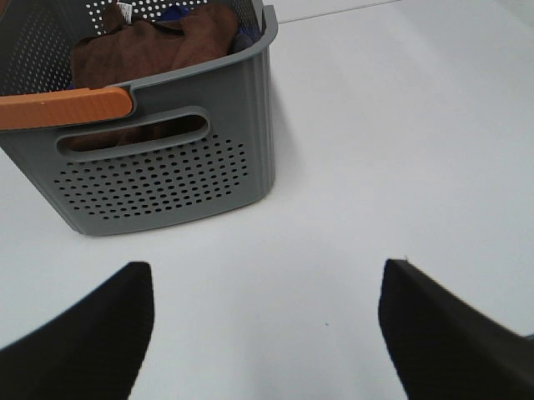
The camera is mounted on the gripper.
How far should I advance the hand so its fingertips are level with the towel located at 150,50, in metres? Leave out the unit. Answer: 0.382
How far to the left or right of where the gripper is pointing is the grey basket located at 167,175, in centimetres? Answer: left by 8.7
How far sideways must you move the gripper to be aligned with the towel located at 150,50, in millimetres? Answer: left by 122
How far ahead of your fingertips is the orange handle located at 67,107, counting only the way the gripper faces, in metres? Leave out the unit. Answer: 0.191
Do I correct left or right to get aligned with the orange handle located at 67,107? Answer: left
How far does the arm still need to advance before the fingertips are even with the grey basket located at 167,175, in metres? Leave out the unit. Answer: 0.255
